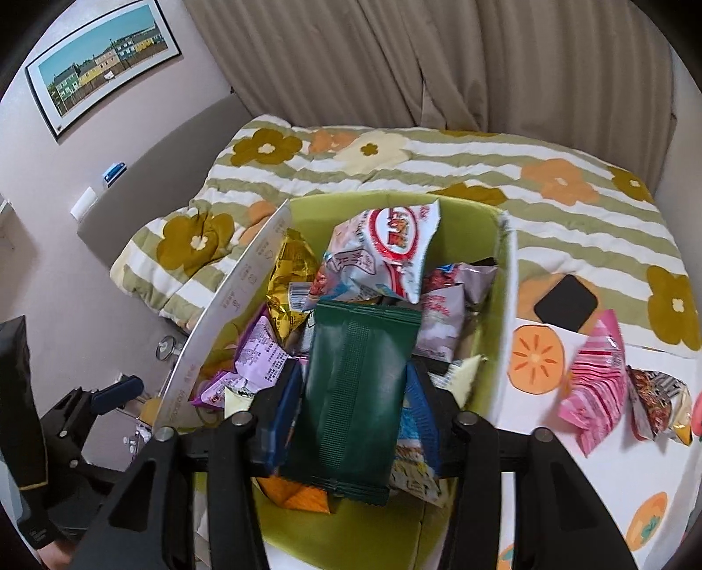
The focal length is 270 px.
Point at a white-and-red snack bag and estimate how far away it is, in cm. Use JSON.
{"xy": [376, 252], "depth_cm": 19.6}
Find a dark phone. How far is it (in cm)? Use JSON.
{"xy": [569, 303], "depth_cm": 44.3}
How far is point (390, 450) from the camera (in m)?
0.093
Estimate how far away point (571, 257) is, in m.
0.484
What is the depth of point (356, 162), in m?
0.877
